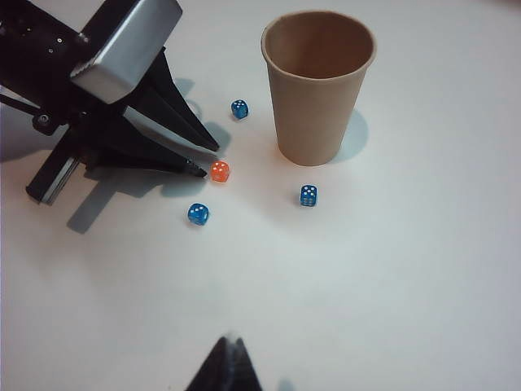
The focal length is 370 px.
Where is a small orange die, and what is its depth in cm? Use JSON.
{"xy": [220, 171], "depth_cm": 28.7}
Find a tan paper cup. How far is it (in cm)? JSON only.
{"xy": [319, 53], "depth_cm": 27.7}
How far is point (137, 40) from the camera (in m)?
0.176
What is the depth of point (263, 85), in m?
0.359
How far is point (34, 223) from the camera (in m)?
0.281
